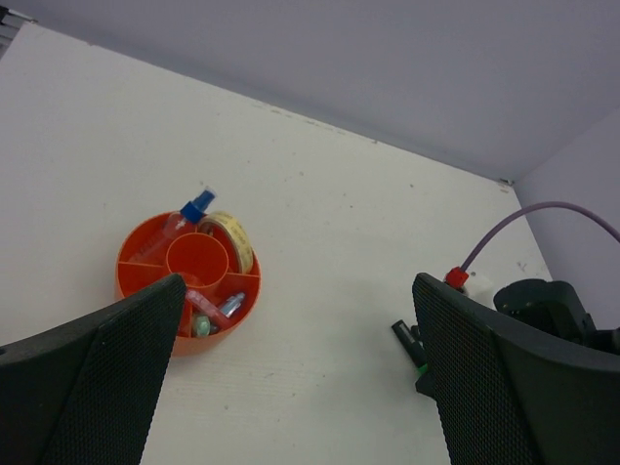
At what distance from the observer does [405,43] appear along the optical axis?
69.8 cm

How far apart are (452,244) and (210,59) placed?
590mm

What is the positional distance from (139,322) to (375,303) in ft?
1.72

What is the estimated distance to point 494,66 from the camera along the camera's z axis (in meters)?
0.75

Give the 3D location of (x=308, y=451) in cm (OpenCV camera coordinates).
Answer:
(-0.2, 26.0, 44.6)

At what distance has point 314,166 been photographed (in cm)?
71.4

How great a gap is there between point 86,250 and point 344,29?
0.55 metres

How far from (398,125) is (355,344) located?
53.2 centimetres

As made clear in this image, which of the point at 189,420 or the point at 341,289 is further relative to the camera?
the point at 341,289

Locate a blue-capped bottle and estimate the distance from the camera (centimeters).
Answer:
[195, 209], 41.3 centimeters

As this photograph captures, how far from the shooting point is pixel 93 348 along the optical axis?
9.0cm

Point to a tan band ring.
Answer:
(231, 240)

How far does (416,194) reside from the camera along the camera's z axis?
2.644 feet

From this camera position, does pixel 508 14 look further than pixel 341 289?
Yes

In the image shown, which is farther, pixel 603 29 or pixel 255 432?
pixel 603 29

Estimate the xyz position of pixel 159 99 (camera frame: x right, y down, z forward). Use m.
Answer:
(-0.251, -0.222, 0.636)

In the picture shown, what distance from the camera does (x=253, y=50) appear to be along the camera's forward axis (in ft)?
2.28

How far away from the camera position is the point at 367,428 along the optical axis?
0.49 meters

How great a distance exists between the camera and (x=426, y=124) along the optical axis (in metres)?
0.87
